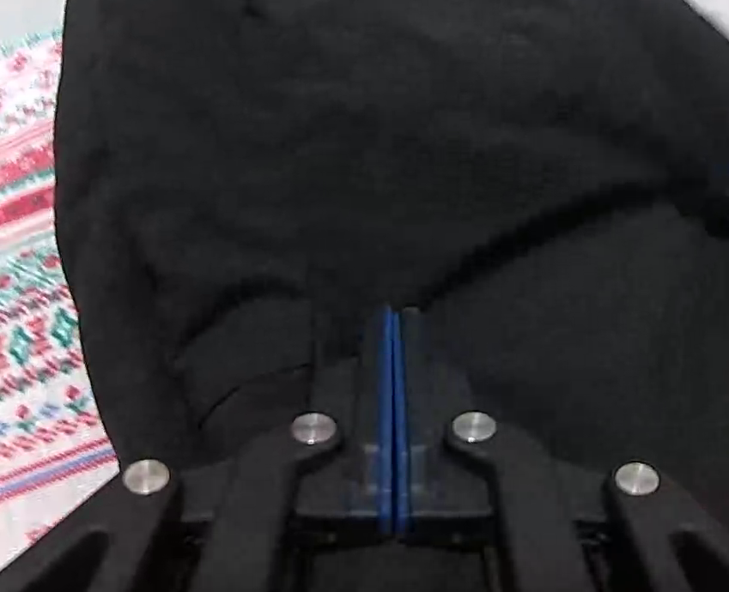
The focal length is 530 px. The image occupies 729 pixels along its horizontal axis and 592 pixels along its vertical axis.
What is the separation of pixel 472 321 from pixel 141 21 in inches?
6.23

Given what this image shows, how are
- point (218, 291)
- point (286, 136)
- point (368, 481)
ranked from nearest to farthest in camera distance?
point (368, 481), point (218, 291), point (286, 136)

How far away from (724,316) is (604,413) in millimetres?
73

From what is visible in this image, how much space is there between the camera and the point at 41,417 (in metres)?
0.149

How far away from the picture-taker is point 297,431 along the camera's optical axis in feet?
0.260

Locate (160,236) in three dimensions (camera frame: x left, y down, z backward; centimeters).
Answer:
(5.9, -1.6, -14.5)

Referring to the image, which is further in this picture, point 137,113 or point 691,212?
point 691,212

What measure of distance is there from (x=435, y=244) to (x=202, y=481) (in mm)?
110

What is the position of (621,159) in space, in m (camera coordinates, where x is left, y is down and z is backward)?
(-0.101, -0.051, -0.187)

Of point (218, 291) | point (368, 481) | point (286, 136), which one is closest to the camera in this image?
point (368, 481)

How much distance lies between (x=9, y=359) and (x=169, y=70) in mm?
118

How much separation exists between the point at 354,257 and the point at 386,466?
0.091 metres

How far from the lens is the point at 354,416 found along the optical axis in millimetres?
84

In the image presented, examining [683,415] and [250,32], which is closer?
[683,415]

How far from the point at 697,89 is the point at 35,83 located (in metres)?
0.341

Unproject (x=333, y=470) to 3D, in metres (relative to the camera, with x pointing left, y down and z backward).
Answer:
(0.005, 0.026, -0.075)

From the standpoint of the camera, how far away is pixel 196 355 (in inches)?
5.40

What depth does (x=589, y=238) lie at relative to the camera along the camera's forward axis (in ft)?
0.580

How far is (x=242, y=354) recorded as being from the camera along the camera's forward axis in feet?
0.445

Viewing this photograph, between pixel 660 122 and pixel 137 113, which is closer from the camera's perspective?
pixel 137 113

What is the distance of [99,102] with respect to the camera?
0.158 metres

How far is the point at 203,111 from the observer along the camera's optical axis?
0.536 ft

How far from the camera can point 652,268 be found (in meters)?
0.174
